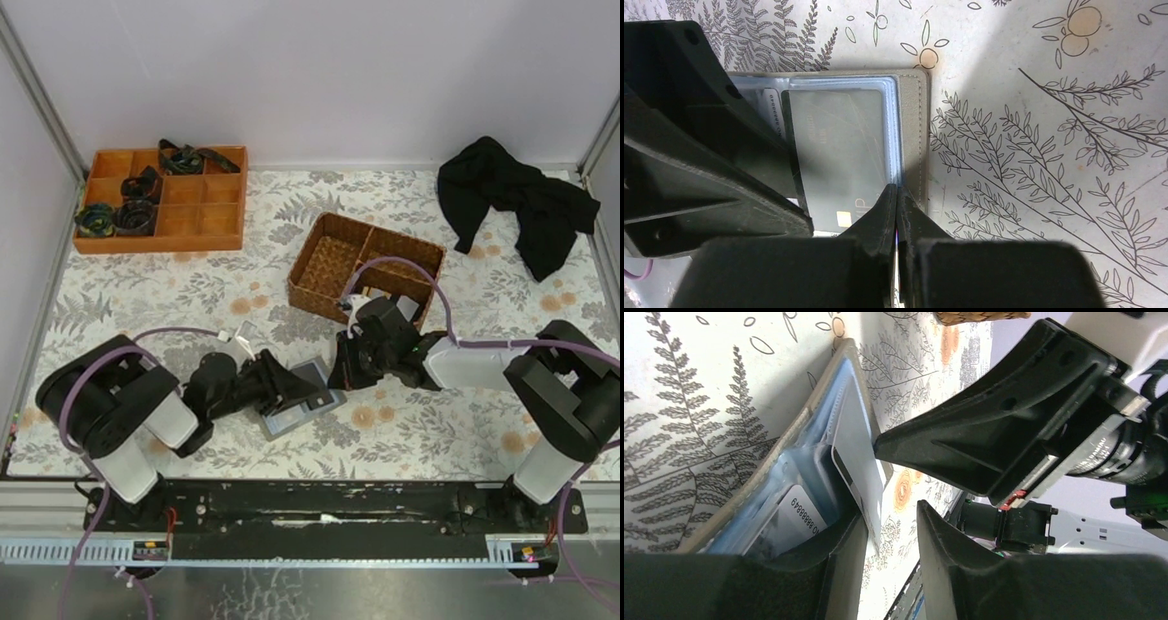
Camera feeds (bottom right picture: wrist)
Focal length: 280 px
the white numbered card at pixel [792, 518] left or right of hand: Left
